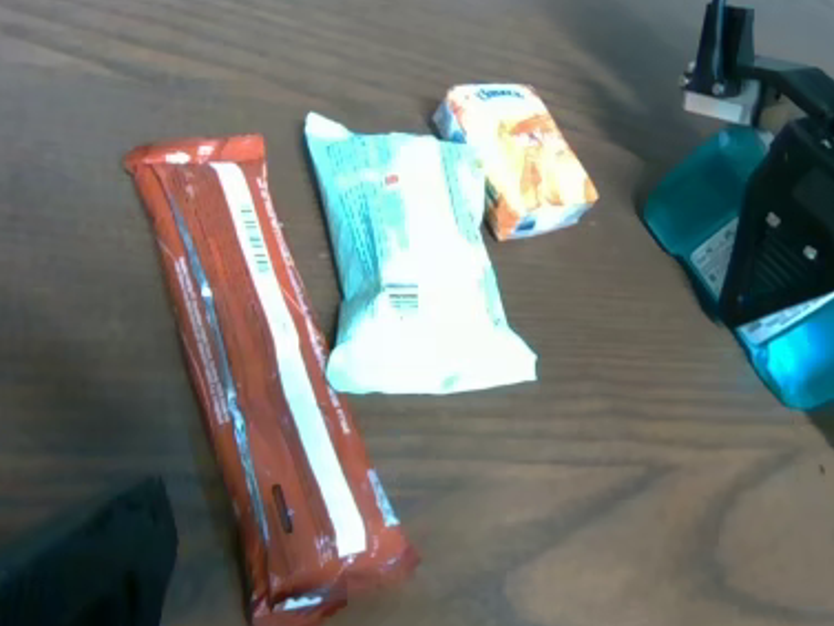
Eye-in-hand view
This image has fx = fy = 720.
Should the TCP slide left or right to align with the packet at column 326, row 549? left
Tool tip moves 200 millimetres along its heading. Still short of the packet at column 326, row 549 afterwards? no
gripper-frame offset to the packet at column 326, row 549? left: 53 millimetres, down: 95 millimetres, forward: 80 millimetres
